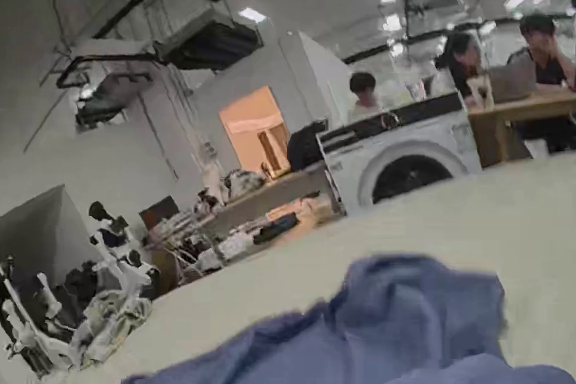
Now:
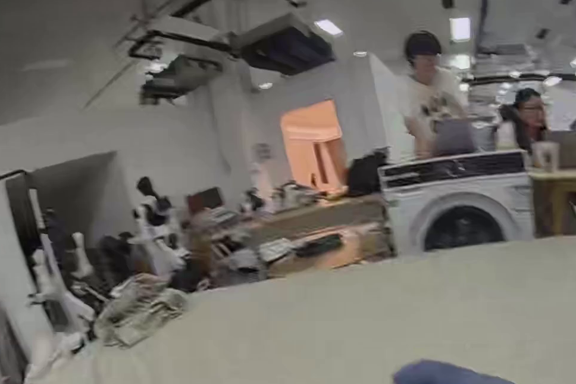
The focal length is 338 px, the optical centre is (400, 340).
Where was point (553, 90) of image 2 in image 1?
[491, 36]
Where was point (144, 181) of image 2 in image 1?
[96, 207]
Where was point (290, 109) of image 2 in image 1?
[227, 103]
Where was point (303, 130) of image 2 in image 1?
[245, 122]
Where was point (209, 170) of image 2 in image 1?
[158, 181]
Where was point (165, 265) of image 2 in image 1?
[131, 284]
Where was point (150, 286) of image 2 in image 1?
[113, 300]
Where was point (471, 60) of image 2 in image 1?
[402, 20]
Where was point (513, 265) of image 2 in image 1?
[460, 196]
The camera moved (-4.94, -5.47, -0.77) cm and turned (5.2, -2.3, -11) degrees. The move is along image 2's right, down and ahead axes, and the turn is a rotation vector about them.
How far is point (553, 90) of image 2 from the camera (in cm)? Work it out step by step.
Match in image 1: (491, 36)
Lens distortion: too large to triangulate
Depth by eye: about 588.8 cm
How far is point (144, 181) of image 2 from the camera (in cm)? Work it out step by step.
Match in image 1: (96, 207)
Lens distortion: too large to triangulate
Depth by eye: about 282.5 cm
